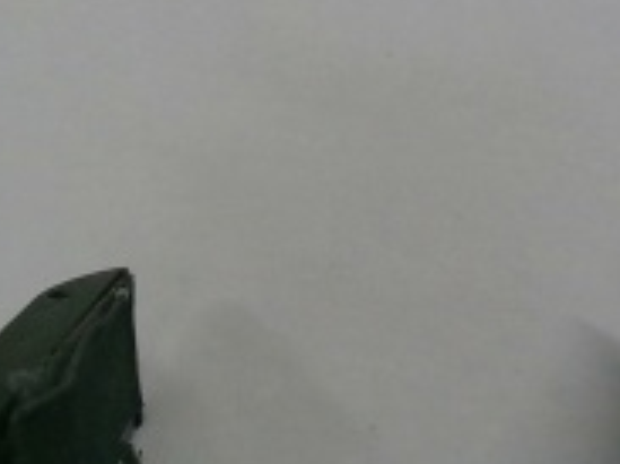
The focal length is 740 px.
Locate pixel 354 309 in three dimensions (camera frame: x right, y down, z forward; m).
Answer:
(0.007, 0.012, 0.110)

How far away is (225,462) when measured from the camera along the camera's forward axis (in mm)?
98

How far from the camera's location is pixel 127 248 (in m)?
0.117

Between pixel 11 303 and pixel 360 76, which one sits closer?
pixel 11 303

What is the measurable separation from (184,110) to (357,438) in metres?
0.066

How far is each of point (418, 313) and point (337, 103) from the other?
43mm

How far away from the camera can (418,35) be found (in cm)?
14.0

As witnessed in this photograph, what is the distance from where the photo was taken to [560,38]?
0.140 meters

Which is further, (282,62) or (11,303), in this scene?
(282,62)

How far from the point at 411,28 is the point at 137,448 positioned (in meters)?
0.090

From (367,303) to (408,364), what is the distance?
1.1cm

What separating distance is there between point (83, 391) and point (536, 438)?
0.201ft

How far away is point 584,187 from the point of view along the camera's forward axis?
121mm

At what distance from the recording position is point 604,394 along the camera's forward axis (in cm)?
10.2

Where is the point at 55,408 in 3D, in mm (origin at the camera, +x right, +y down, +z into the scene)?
(-23, 16, 65)

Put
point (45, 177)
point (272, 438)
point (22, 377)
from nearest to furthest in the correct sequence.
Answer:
1. point (22, 377)
2. point (272, 438)
3. point (45, 177)

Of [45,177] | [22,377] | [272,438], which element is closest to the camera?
[22,377]

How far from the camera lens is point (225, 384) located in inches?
4.11

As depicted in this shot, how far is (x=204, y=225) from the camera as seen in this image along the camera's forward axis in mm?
119

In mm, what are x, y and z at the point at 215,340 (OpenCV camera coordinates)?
(-14, 16, 108)

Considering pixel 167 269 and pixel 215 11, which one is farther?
pixel 215 11

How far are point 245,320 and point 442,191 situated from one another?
3.9cm

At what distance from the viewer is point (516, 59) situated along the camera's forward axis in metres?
0.137
